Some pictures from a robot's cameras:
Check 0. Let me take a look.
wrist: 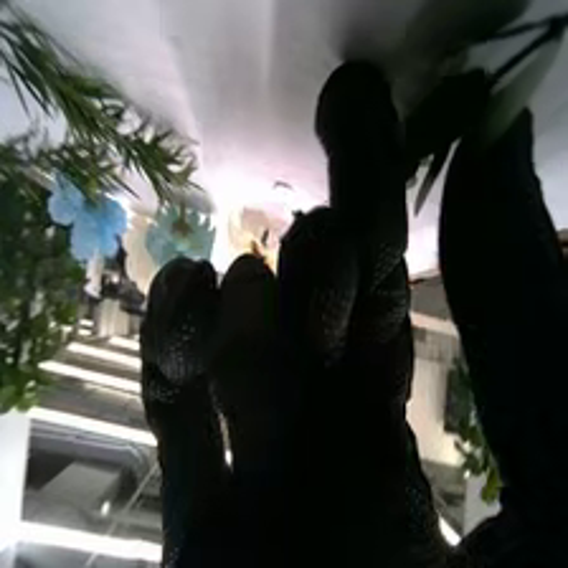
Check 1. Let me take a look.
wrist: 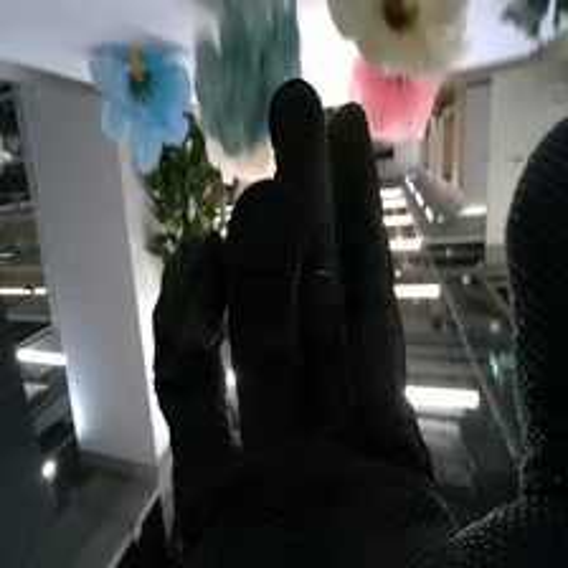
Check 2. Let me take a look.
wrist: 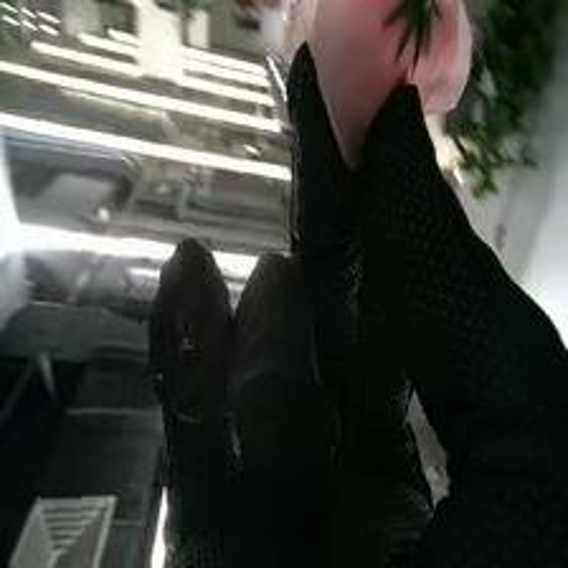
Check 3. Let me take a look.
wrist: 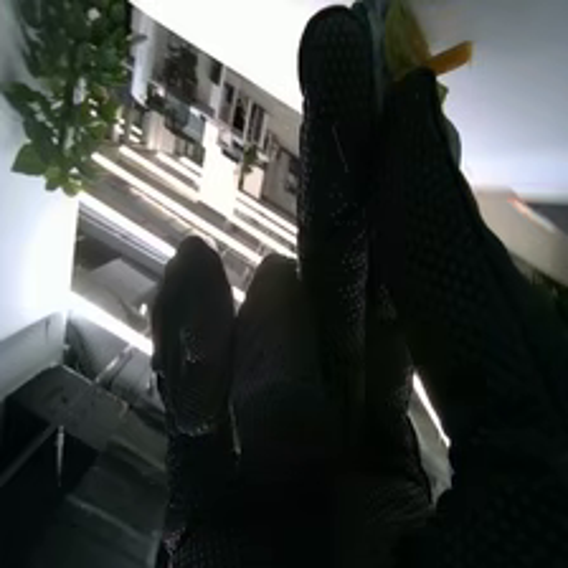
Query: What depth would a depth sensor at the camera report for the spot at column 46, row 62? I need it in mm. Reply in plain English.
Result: The depth is 2102 mm.
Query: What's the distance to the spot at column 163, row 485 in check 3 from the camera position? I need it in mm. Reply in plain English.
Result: It's 2513 mm away.
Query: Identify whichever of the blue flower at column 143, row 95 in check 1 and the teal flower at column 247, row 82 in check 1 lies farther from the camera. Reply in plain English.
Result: The more distant is the blue flower.
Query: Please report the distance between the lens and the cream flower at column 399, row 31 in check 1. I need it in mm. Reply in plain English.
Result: Depth: 92 mm.
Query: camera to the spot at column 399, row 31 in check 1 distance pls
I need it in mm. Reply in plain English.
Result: I'd say 92 mm.
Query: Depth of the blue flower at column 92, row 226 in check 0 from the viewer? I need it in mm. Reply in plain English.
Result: I'd estimate 202 mm.
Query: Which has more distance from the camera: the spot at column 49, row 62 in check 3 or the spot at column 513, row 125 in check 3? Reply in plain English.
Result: Probably the spot at column 49, row 62 in check 3.
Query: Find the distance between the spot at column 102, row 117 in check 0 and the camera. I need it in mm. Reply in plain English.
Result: Approximately 114 mm.
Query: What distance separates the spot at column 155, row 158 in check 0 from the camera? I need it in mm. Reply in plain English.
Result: 129 mm.
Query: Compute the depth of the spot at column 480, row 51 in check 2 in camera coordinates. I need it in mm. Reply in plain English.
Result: Close to 2127 mm.
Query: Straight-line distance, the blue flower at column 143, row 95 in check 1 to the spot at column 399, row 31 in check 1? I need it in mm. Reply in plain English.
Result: Around 120 mm.
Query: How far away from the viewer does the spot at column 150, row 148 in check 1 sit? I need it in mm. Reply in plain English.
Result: The depth is 153 mm.
